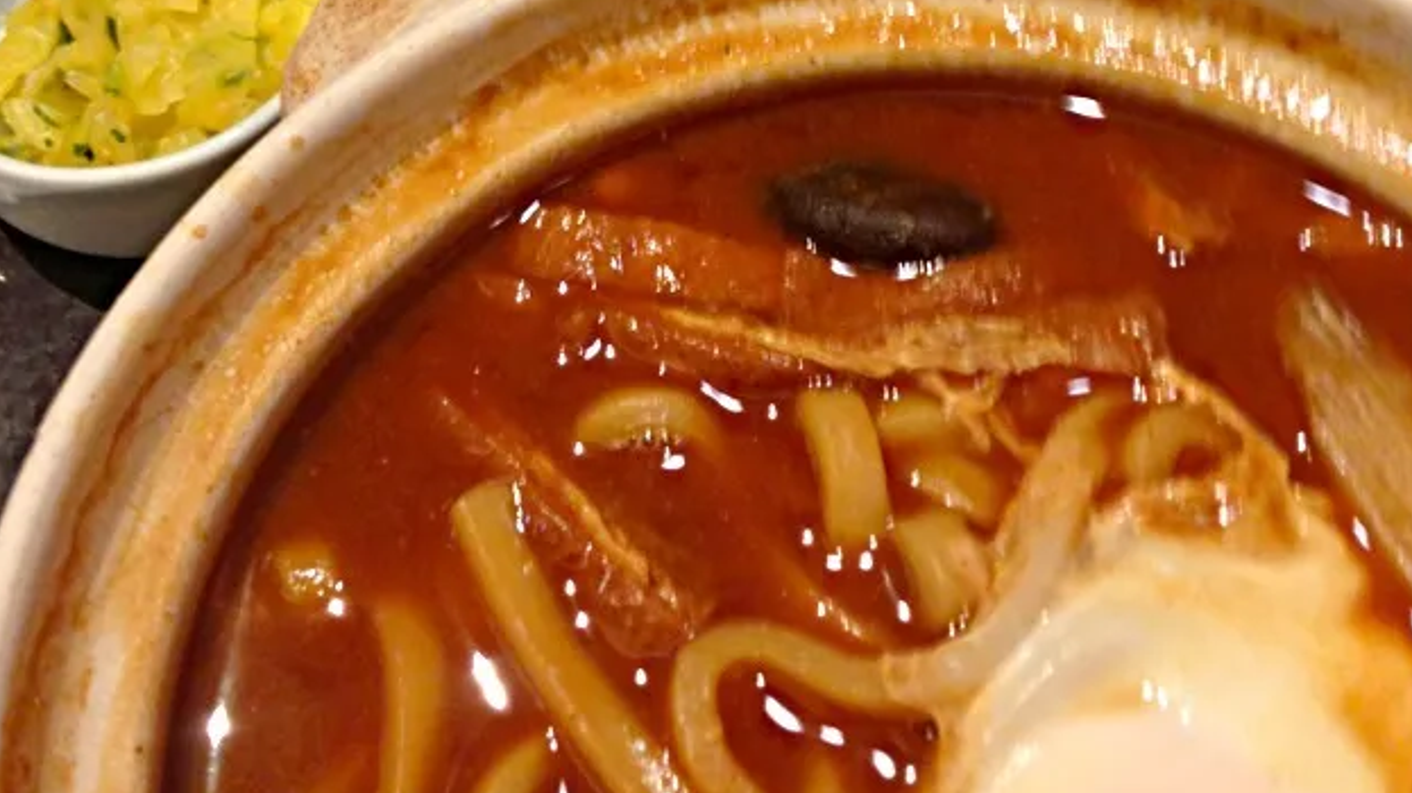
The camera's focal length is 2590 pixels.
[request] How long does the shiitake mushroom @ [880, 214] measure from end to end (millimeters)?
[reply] about 30 millimeters
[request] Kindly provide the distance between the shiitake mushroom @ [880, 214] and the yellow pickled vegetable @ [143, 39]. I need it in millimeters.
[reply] about 168 millimeters
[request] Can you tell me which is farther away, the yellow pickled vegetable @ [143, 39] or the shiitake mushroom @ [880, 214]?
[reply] the yellow pickled vegetable
